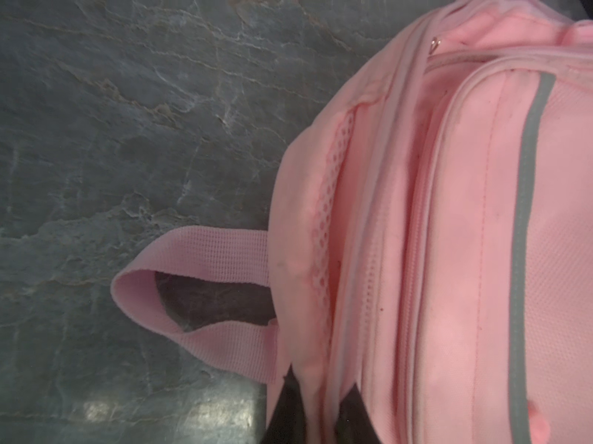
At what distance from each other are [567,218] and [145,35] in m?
0.21

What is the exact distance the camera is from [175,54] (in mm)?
131

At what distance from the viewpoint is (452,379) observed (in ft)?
0.29

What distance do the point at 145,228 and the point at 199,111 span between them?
0.06 metres

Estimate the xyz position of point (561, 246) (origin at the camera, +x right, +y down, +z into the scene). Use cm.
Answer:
(11.6, 1.0, 9.8)

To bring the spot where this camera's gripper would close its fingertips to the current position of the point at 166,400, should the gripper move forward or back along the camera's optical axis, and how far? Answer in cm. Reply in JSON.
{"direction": "forward", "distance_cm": 2.5}

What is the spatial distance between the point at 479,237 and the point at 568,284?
0.172 ft

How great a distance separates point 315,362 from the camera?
0.07 m

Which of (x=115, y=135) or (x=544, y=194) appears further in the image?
(x=115, y=135)

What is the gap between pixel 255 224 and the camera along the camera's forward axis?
0.443 feet

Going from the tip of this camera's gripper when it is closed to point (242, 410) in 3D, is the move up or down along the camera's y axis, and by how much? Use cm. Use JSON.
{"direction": "down", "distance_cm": 3.7}

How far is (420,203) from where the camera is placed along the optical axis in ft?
0.29

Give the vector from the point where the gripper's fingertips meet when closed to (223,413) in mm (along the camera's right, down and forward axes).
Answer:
(-44, 36, 30)

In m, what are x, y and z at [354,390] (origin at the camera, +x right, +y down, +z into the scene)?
(0.017, 0.046, 0.071)

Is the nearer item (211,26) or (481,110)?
(481,110)

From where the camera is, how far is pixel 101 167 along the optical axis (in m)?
0.12

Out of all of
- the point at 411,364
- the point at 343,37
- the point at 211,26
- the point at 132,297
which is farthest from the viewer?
the point at 343,37

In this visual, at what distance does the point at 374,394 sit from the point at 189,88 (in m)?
0.15

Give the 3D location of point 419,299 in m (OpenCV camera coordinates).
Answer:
(0.045, 0.027, 0.087)

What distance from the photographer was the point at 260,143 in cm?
13.9

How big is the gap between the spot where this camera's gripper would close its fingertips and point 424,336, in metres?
0.04

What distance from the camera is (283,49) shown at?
14.6cm

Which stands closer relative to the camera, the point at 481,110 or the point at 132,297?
the point at 481,110

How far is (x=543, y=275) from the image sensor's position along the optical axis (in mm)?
97

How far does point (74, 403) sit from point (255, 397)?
0.07m

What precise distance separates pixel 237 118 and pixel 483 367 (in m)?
0.16

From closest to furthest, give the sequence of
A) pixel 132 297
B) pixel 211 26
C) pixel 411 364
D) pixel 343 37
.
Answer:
pixel 411 364 < pixel 132 297 < pixel 211 26 < pixel 343 37
